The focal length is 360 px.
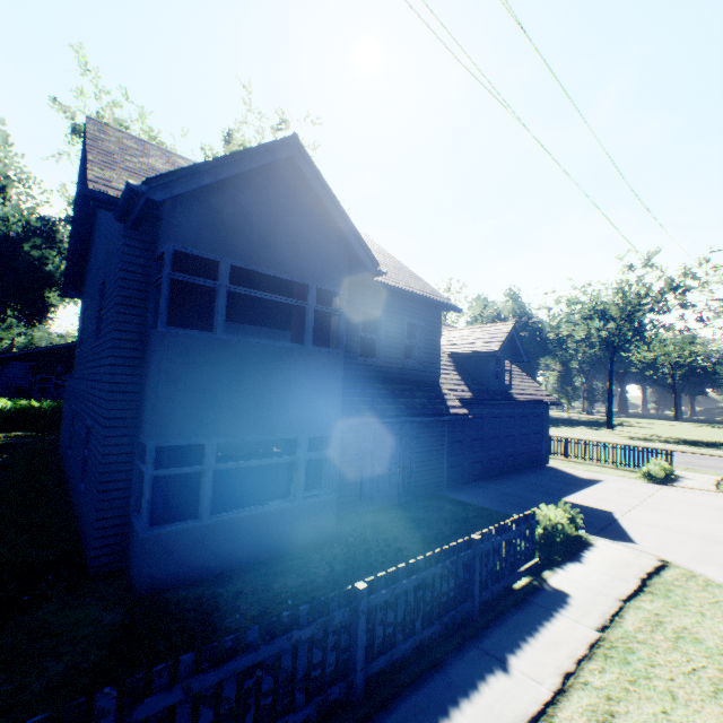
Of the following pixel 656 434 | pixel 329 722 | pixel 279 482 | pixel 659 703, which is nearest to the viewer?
pixel 329 722

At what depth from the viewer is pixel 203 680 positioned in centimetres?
310

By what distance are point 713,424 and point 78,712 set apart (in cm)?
9787

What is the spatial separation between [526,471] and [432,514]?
9033mm

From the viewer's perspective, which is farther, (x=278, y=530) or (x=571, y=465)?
(x=571, y=465)

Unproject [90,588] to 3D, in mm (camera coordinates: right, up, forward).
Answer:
(-4654, -3896, 6219)

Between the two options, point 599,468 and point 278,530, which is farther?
point 599,468

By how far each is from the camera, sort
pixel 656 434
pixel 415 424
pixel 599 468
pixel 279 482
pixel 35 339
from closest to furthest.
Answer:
pixel 415 424
pixel 279 482
pixel 599 468
pixel 656 434
pixel 35 339

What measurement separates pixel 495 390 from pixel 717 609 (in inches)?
424

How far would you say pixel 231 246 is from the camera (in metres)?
7.22

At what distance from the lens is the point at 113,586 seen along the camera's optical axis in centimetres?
629

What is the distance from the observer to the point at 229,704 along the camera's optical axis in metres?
3.29

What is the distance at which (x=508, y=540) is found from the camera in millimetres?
6816

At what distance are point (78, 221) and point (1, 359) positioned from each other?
2215 cm

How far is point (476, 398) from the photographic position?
1466 cm

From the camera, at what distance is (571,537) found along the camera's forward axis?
8680mm

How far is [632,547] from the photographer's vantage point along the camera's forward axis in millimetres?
8758

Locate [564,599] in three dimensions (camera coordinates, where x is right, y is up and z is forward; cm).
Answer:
(357, -419, 637)

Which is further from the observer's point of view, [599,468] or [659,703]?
[599,468]

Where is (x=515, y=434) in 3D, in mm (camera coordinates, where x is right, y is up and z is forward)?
(7452, -3521, 17469)

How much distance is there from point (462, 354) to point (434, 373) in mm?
4192

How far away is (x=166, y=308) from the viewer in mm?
6453

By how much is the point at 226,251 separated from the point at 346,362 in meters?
4.63
